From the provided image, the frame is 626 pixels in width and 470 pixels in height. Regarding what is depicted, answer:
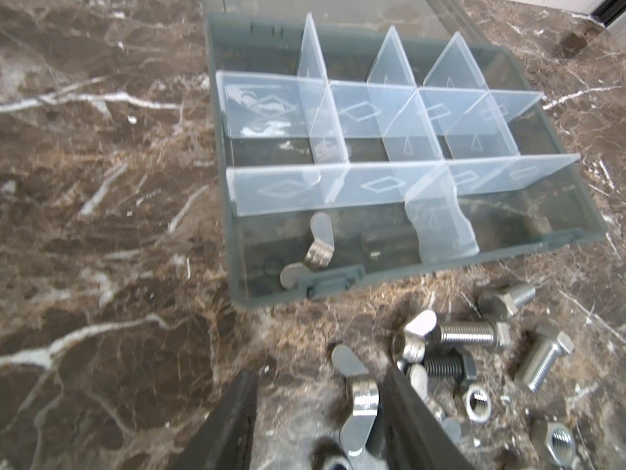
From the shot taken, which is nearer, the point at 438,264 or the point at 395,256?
the point at 438,264

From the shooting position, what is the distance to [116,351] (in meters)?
0.154

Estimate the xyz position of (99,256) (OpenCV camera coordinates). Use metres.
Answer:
(-0.134, 0.013, 0.168)

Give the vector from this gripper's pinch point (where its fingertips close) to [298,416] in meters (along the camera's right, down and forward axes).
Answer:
(-0.011, 0.055, 0.069)

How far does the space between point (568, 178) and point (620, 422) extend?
0.636ft

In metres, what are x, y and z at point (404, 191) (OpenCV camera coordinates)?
(0.072, -0.032, 0.206)

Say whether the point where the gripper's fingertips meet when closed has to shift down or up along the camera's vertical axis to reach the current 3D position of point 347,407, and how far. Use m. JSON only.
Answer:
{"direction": "down", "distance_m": 0.055}

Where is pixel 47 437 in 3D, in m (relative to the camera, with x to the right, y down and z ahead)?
(-0.134, 0.096, 0.136)

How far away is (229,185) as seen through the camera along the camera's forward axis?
5.91 inches

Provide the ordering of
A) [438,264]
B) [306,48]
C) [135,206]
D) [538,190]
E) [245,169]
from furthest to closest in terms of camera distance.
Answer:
[538,190] → [306,48] → [135,206] → [438,264] → [245,169]

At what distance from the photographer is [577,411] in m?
0.206

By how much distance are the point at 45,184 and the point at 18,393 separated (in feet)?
0.378

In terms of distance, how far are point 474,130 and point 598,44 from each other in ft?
1.477

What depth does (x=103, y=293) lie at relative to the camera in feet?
0.532

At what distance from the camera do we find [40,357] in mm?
146

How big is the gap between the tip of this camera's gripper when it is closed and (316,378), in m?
0.087

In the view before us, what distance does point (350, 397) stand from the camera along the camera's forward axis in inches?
6.46

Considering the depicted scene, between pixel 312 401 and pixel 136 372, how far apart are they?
0.344ft

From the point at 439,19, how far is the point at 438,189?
0.296 metres

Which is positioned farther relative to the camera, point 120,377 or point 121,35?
point 121,35

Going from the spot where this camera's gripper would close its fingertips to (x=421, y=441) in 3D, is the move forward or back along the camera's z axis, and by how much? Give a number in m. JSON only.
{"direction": "back", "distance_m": 0.032}

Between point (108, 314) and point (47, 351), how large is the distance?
0.031m

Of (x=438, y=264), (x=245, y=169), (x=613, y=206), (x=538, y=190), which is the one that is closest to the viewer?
(x=245, y=169)

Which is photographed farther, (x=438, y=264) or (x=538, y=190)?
(x=538, y=190)

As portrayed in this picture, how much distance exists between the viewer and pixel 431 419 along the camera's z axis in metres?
0.070

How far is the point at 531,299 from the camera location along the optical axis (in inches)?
9.10

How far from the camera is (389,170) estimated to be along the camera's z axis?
17.2cm
